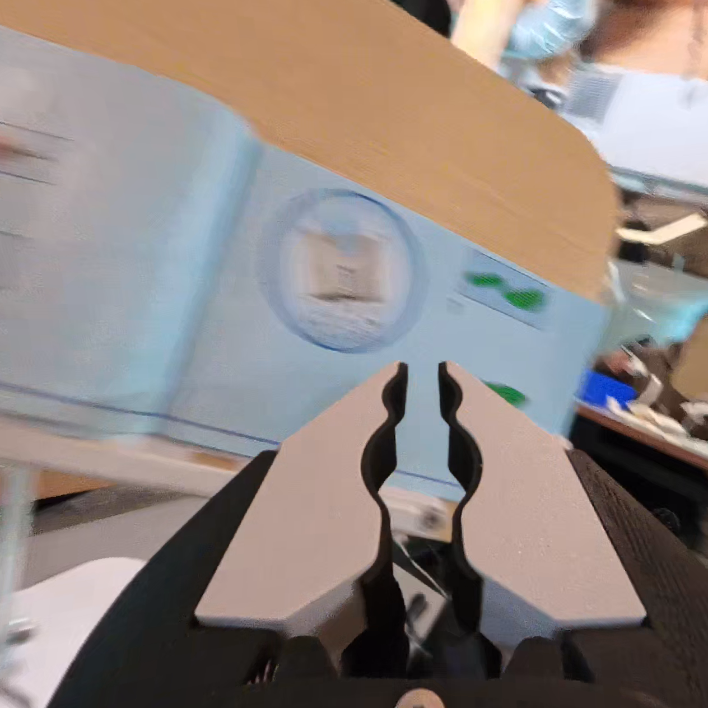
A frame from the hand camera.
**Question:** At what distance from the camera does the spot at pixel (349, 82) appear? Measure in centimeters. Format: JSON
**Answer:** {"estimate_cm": 22}

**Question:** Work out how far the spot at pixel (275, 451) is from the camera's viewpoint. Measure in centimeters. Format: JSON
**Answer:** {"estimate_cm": 10}

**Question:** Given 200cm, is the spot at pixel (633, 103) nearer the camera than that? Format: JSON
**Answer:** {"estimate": false}

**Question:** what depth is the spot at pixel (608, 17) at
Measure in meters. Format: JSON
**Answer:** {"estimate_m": 3.33}

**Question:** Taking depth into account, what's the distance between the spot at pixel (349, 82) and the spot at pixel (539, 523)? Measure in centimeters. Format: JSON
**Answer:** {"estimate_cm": 21}

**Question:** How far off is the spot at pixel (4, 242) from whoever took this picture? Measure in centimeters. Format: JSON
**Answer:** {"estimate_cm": 18}

